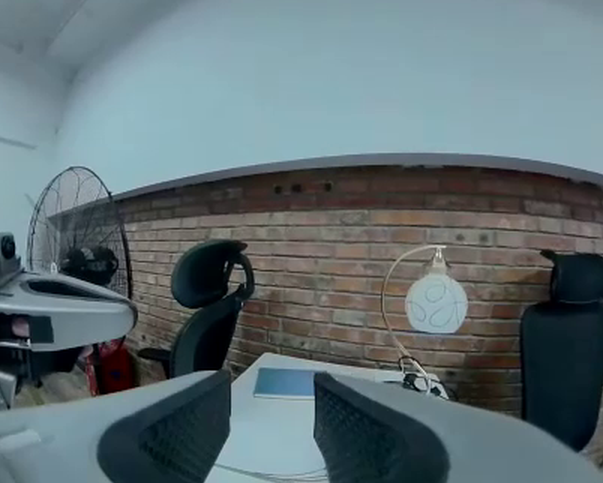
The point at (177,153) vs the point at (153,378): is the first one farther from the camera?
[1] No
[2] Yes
1
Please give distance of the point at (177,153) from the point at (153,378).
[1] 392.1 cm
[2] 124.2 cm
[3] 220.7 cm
2
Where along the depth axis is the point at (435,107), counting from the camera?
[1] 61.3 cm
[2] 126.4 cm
1
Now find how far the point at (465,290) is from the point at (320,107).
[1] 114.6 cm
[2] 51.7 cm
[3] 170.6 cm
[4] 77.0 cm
4
